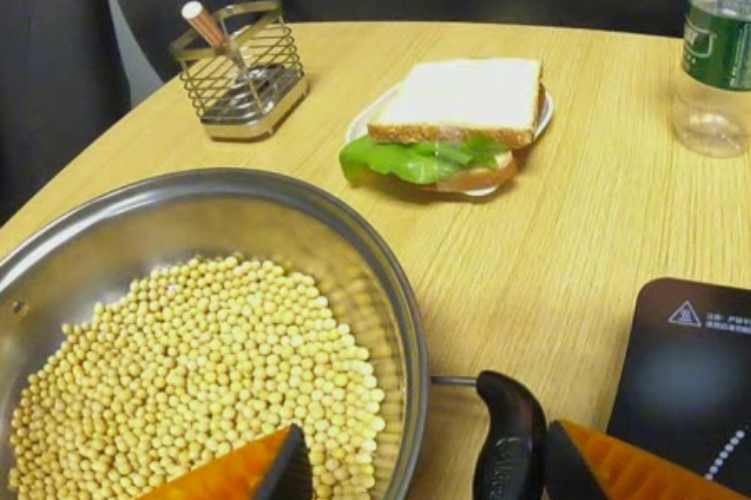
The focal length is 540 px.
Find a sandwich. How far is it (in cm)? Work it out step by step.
Position in the image: (450, 129)
Opposite edges: (367, 126), (536, 126)
Size in pixels = 536 - 367 = 169 px
Physical size ~ 10.3 cm
Depth = focal length * physical size / size in pixels = 540 * 10.3 / 169 = 32.9 cm
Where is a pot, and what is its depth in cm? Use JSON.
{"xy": [204, 213], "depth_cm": 25.1}
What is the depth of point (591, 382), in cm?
22.4
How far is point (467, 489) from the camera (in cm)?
19.5
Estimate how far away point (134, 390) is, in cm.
21.6
